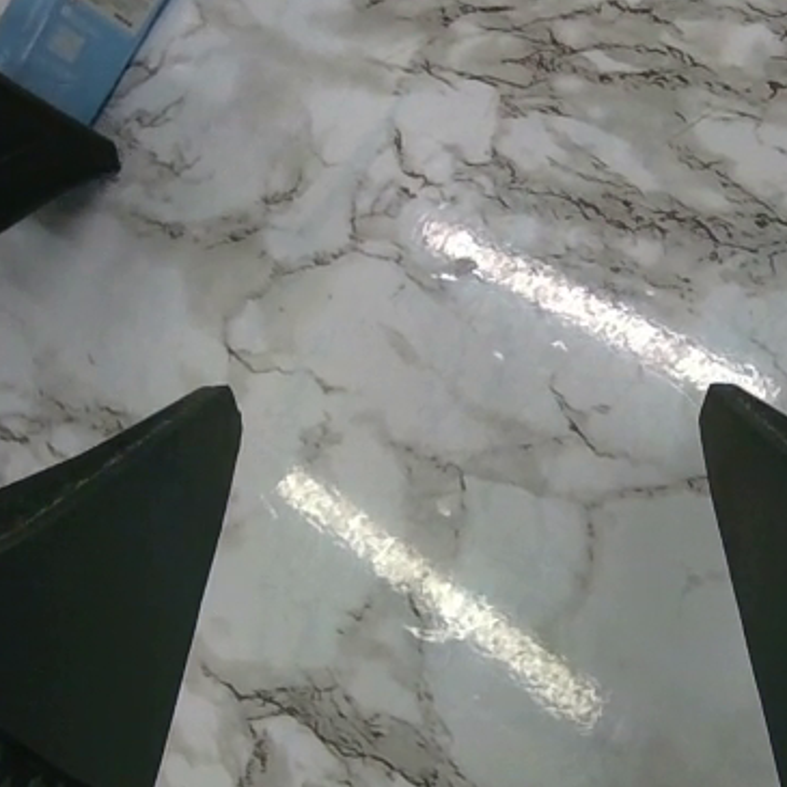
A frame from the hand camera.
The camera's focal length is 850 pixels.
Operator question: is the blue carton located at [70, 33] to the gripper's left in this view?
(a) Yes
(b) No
(a) Yes
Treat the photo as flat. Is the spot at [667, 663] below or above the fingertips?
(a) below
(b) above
(a) below
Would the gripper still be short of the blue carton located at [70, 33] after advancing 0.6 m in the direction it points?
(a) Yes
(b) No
(b) No
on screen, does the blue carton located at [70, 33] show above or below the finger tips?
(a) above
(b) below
(a) above
